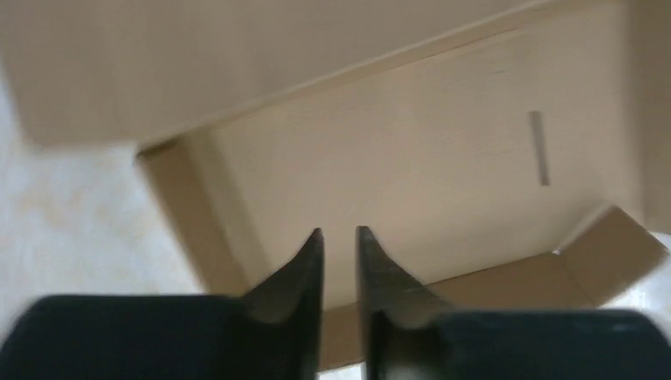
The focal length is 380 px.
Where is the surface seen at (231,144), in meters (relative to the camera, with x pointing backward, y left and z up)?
(-0.284, 0.078, 0.034)

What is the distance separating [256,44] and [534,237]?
0.882ft

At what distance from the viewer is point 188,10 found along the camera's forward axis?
25.4 cm

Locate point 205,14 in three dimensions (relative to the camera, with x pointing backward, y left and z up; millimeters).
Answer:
(-254, 88, 119)

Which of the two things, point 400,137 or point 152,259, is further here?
point 152,259

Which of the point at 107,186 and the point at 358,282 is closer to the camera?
the point at 358,282

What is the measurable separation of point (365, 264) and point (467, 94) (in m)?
0.21

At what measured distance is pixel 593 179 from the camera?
297 mm

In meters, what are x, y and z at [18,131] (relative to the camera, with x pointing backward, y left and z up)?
(-0.279, 0.235, 0.044)

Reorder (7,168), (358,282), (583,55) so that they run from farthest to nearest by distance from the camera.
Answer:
1. (7,168)
2. (583,55)
3. (358,282)

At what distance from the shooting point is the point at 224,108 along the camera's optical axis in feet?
0.90

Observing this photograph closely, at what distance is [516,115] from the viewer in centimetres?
27.9

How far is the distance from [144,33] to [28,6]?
76 mm

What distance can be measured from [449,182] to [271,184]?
14.0 cm

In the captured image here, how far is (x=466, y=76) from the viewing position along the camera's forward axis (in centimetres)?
27.0

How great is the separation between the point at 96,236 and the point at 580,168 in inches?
15.56

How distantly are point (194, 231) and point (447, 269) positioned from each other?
0.21 m

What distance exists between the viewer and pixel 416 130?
28.2 cm

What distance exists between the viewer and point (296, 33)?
259 mm

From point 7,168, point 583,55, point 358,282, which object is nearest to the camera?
point 358,282

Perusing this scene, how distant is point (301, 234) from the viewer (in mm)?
310

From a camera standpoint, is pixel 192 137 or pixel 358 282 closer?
pixel 358 282

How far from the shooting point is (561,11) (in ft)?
0.84
